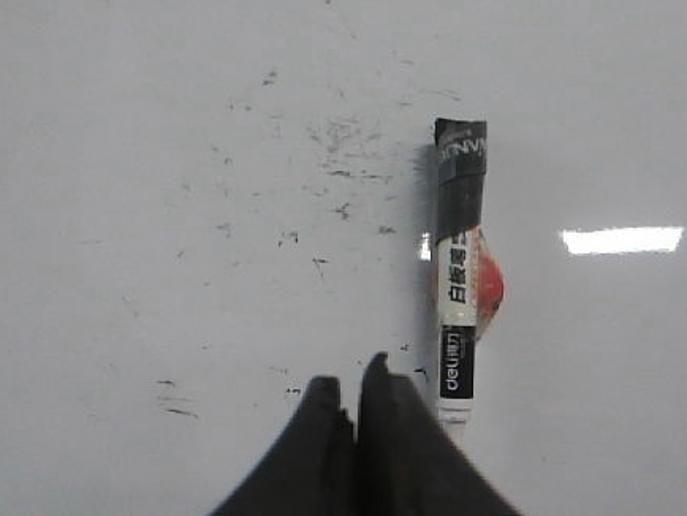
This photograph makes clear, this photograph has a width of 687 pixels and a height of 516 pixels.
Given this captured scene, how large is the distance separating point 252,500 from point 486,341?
0.827ft

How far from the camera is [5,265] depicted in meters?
0.329

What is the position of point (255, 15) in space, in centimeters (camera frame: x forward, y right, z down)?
(33.4, -3.7, -10.3)

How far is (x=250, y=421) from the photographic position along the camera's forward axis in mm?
320

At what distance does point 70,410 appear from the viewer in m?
0.322

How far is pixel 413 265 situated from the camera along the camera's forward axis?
0.323 m

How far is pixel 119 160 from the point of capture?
0.331 meters

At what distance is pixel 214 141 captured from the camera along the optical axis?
330 mm

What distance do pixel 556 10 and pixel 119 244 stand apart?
20.8cm

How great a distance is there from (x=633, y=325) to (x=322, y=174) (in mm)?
143

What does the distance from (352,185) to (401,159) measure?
0.024 meters

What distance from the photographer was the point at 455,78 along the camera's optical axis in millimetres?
329

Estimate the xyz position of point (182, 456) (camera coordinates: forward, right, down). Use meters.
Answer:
(0.319, -0.065, 0.080)

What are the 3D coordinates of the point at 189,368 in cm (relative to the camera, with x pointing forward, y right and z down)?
(32.2, -6.3, 4.5)

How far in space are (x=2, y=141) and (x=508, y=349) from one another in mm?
229

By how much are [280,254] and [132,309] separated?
6.5 cm

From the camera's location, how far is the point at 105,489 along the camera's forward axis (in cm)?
31.8

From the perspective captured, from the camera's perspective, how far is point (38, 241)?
12.98 inches
